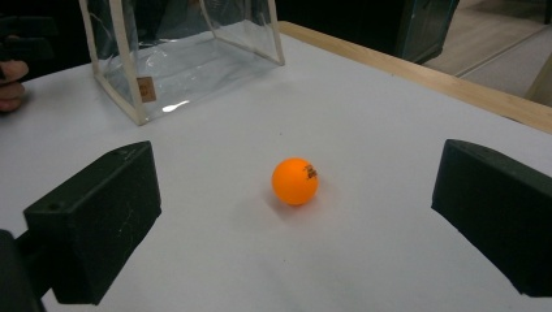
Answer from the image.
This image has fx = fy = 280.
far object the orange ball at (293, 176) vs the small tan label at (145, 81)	the small tan label
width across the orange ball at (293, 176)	3.6 cm
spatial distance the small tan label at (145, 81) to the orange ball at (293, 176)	23.1 cm
